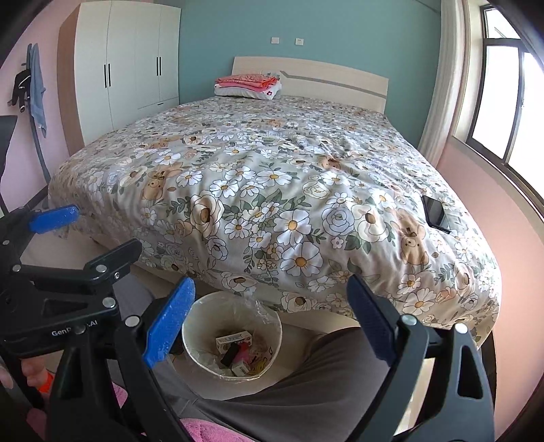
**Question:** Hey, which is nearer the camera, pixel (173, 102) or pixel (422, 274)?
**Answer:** Of pixel (173, 102) and pixel (422, 274), the shallower in depth is pixel (422, 274).

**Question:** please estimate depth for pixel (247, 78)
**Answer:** Relative to the camera, pixel (247, 78) sits at a depth of 172 centimetres.

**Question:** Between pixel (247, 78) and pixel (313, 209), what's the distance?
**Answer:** The distance from pixel (247, 78) to pixel (313, 209) is 196 centimetres.

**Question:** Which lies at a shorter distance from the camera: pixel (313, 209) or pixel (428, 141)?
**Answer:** From the camera's viewpoint, the closer of pixel (313, 209) and pixel (428, 141) is pixel (313, 209).

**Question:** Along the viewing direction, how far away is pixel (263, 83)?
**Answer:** Pixel (263, 83) appears at a camera distance of 169 centimetres.

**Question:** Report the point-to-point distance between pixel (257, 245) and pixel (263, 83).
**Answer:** Pixel (257, 245) and pixel (263, 83) are 190 centimetres apart.

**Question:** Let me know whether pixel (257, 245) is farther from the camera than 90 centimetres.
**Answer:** No.

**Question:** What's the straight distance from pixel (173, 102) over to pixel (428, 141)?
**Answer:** The distance of pixel (173, 102) from pixel (428, 141) is about 322 centimetres.

